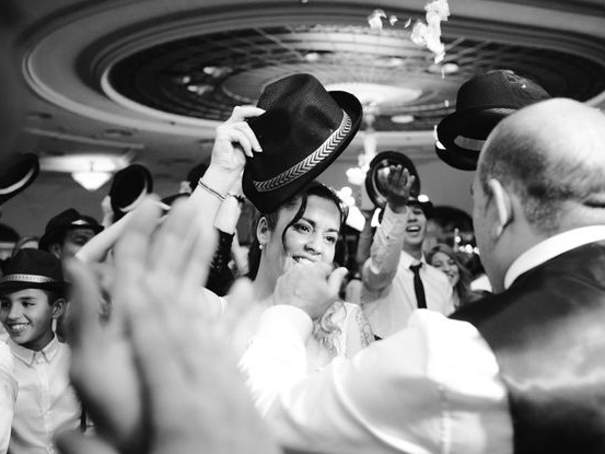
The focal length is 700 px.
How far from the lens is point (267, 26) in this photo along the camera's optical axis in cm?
749

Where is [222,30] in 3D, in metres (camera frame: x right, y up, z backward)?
(-0.85, 2.11, -7.47)

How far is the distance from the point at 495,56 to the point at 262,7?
3.18 meters

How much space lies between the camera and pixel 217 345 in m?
0.60

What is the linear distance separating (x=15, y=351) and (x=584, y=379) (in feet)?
9.79

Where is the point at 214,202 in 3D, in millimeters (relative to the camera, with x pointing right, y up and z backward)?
(-223, 62, -1790)

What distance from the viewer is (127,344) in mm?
587

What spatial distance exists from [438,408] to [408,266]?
4000mm

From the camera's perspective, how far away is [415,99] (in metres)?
10.6

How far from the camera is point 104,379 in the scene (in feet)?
1.85

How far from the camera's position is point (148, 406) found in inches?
22.0

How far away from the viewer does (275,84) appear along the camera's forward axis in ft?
7.41

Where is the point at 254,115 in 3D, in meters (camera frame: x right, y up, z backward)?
(-0.14, 0.33, -2.05)

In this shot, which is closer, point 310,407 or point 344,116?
point 310,407

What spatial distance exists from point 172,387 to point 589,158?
0.93 metres

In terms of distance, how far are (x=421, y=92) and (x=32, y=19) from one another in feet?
18.2

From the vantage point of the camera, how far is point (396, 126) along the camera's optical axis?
12317mm

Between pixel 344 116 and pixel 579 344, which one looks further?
pixel 344 116

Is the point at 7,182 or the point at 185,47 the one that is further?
the point at 185,47

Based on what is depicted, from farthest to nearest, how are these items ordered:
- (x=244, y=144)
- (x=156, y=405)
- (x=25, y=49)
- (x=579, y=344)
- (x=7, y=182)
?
(x=25, y=49) > (x=7, y=182) > (x=244, y=144) > (x=579, y=344) > (x=156, y=405)

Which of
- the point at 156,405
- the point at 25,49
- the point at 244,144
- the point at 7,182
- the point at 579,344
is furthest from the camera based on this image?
the point at 25,49

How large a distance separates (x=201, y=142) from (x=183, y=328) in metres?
12.6

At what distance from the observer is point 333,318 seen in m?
2.54
